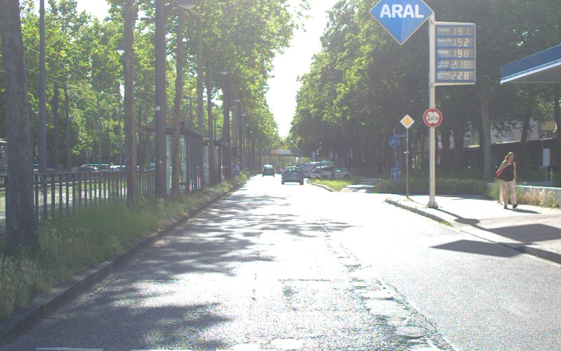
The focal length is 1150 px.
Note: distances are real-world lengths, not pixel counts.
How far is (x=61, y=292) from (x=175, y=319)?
157 cm

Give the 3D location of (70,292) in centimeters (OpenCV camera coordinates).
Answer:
(-224, 123, 1219)

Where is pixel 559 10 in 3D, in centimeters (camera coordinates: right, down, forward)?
(1436, -840, 5909)

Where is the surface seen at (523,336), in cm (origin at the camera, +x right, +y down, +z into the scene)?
(218, 144, 1031)

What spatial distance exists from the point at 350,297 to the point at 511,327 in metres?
2.61

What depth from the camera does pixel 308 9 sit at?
51400 mm

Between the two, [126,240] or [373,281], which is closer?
[373,281]

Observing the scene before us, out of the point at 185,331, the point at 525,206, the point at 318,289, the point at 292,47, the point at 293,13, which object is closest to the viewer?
the point at 185,331

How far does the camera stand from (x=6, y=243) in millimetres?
14215

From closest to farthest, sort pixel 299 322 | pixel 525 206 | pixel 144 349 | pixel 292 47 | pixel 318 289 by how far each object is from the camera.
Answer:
pixel 144 349 < pixel 299 322 < pixel 318 289 < pixel 525 206 < pixel 292 47

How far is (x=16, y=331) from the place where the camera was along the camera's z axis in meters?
9.83

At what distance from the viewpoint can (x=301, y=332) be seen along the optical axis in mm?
10326

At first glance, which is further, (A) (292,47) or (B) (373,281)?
(A) (292,47)

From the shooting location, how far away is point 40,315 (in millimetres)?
10676

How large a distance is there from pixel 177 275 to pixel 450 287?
11.9ft

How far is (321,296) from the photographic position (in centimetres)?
1305

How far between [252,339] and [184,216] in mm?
18101

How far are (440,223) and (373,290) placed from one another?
16.0 m

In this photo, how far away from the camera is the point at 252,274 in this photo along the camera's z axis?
15720 mm

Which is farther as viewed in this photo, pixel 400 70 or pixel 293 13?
pixel 400 70

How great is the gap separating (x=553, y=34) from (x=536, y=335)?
5197 cm

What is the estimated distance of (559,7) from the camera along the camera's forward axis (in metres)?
59.4

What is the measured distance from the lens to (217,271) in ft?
52.5
